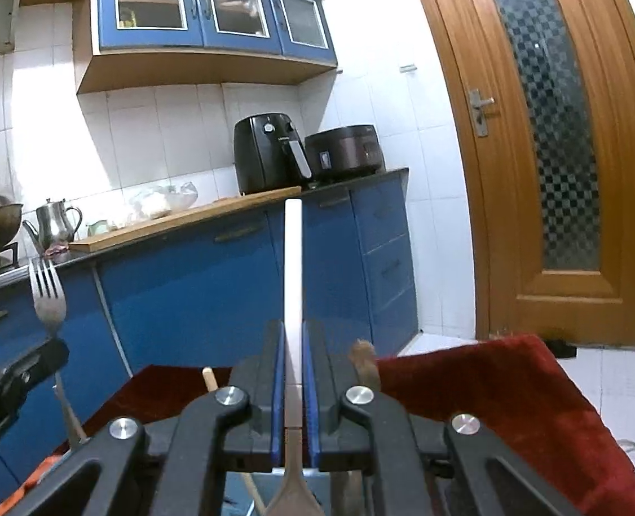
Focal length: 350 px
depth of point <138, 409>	15 inches
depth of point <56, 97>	33 inches
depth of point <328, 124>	63 inches
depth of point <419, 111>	51 inches
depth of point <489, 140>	45 inches
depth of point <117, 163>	41 inches
